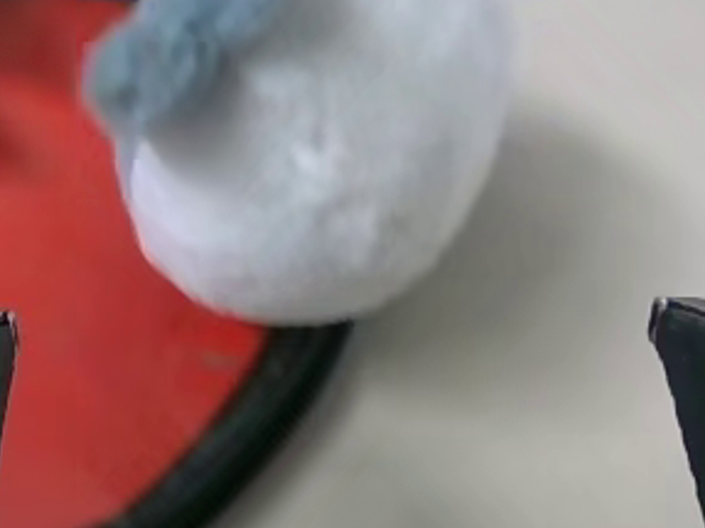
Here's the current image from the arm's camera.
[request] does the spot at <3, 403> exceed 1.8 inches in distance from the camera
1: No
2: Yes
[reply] 2
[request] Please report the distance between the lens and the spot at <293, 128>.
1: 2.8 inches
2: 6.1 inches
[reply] 2
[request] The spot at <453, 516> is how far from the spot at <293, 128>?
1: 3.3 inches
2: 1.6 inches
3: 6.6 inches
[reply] 1
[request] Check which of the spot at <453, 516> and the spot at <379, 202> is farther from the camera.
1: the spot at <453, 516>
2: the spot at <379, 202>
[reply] 1
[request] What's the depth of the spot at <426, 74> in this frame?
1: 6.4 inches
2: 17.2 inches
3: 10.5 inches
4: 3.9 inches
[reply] 1
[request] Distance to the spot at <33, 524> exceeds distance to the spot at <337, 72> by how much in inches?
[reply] 1.0 inches
